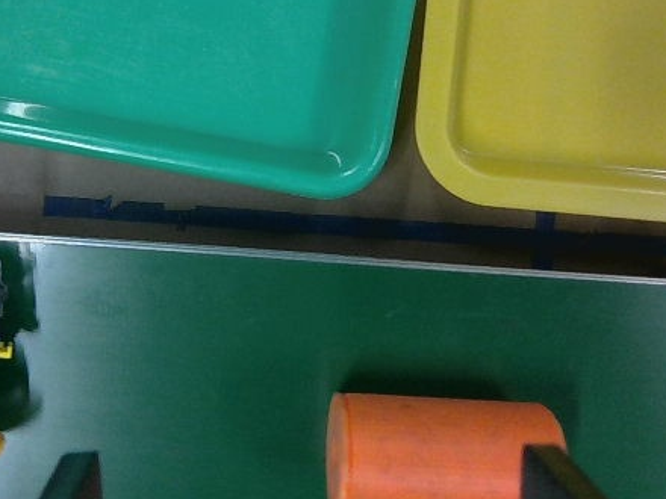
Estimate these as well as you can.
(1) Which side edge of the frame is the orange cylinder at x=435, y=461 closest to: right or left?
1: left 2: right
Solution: 2: right
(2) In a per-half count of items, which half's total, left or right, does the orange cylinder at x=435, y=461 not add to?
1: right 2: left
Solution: 2: left
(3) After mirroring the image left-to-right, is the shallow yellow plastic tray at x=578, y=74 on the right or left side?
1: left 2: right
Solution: 1: left
